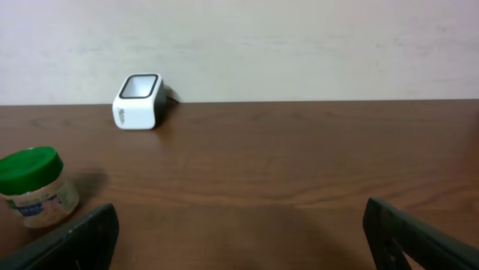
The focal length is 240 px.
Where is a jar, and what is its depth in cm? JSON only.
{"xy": [39, 193], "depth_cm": 27.8}
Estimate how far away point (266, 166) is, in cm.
38.8
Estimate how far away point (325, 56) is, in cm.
54.1
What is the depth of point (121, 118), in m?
0.495
